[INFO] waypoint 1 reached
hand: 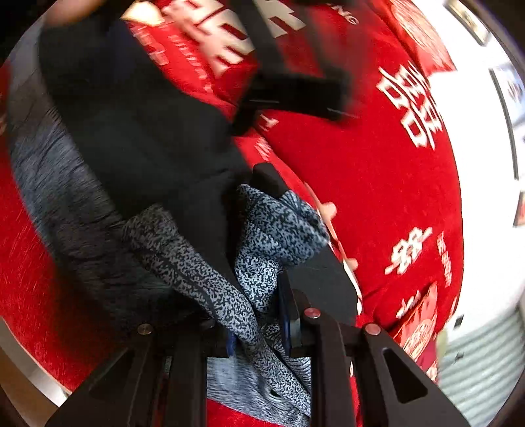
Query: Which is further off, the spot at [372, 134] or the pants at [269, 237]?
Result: The spot at [372, 134] is further.
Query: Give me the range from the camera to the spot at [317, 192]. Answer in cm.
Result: Looks like 46.6 cm.
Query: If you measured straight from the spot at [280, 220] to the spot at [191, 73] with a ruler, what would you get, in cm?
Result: Around 39.9 cm, point to point.
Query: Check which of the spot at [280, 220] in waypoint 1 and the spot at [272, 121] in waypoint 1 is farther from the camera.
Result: The spot at [272, 121] in waypoint 1 is further away.
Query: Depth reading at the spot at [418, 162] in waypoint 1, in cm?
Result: That's 39.9 cm.
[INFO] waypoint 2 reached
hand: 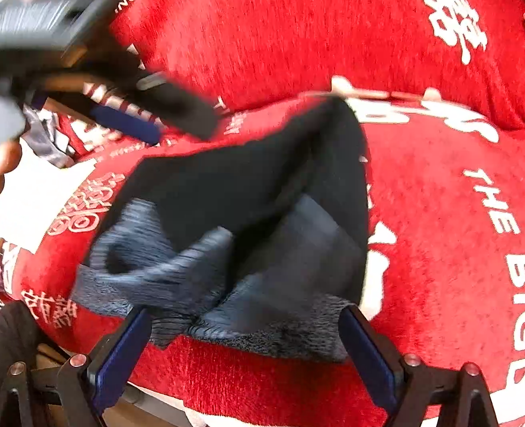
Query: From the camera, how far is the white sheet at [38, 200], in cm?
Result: It's roughly 49.5 cm from the lens.
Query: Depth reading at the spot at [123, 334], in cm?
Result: 7.8 cm or so.
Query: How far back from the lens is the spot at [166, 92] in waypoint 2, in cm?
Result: About 7.7 cm.
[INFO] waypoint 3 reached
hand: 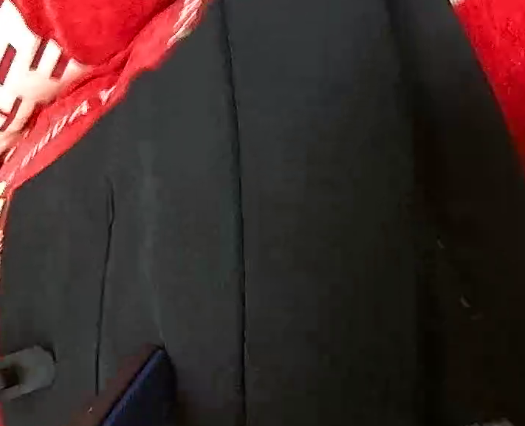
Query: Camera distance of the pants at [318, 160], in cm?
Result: Roughly 9.2 cm from the viewpoint.
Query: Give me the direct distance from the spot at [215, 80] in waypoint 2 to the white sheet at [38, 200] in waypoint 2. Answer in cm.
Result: About 59.5 cm apart.
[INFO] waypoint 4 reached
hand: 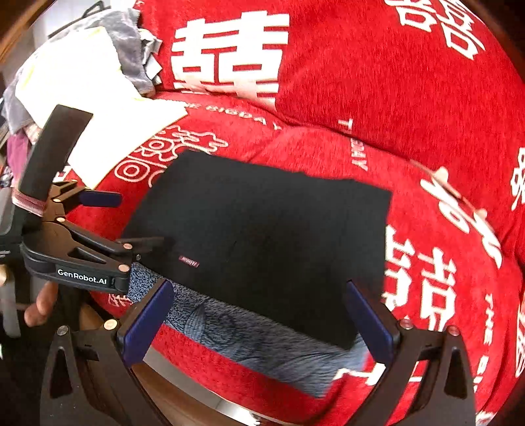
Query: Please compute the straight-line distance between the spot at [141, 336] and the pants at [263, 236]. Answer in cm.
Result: Approximately 12.3 cm.
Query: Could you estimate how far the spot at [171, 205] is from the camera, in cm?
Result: 20.7 cm, roughly.
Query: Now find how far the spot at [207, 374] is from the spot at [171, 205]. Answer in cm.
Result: Around 19.9 cm.
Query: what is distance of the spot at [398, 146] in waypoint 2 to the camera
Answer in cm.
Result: Somewhere near 28.9 cm.
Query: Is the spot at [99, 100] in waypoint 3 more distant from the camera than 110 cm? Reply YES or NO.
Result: NO
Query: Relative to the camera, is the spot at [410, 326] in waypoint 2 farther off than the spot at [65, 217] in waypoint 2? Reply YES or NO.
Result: NO
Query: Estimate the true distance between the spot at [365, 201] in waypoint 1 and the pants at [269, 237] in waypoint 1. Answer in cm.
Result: Looks like 42.5 cm.
